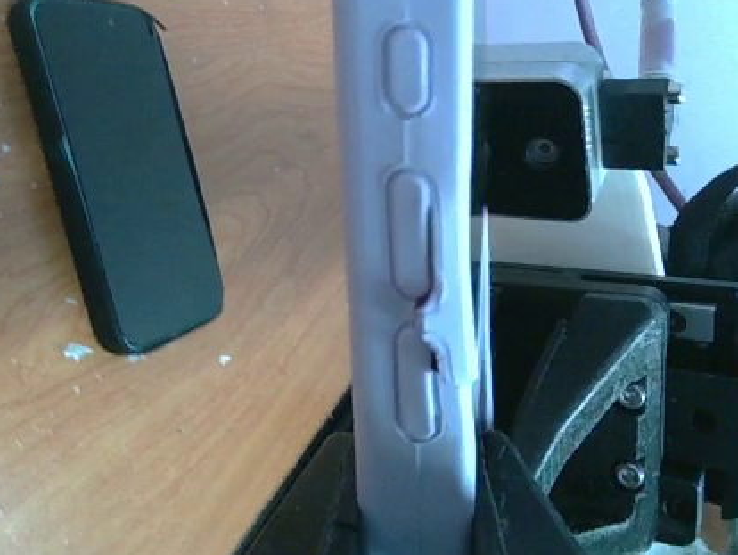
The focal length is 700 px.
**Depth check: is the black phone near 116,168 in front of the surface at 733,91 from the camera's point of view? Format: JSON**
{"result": true}

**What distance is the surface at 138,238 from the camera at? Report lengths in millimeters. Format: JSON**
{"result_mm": 299}

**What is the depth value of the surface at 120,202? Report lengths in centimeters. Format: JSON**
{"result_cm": 29.3}

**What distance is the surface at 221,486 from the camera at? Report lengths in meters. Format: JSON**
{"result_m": 0.344}

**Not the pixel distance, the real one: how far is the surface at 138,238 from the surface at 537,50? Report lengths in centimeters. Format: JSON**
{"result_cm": 19.2}

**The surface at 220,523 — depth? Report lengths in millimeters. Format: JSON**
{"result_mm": 339}

